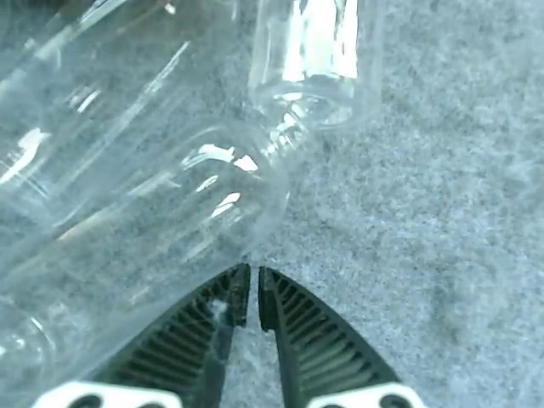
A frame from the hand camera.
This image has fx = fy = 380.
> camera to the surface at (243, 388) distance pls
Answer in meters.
0.129
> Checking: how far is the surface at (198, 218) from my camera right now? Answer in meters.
0.134
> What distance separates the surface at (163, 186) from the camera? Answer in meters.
0.135
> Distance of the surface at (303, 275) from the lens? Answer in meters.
0.135
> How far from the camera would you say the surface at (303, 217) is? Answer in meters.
0.137
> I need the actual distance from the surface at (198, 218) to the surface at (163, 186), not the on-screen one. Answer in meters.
0.017
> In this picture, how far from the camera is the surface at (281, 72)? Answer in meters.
0.143
